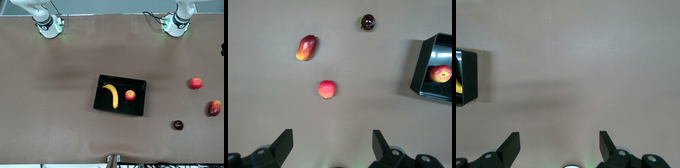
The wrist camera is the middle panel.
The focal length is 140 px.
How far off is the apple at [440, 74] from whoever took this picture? 0.539 m
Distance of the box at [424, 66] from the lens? 0.527 m
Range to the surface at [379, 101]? 0.641 m
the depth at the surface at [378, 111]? 0.649 m
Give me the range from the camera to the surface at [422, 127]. 0.648 m
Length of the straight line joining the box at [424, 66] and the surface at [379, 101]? 0.239 m
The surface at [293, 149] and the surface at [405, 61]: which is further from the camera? The surface at [293, 149]
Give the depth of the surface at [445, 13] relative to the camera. 0.561 m
